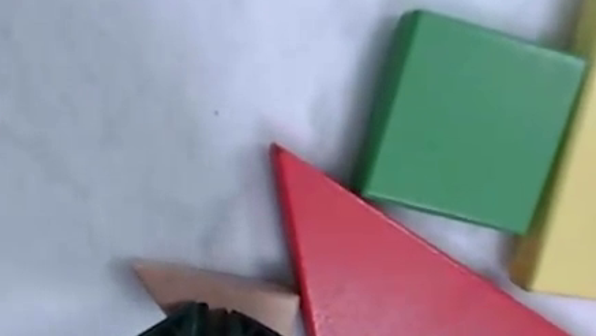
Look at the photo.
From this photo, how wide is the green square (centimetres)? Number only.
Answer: 3.6
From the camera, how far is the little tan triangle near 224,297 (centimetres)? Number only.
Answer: 12.4
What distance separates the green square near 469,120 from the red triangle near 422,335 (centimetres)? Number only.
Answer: 4.4
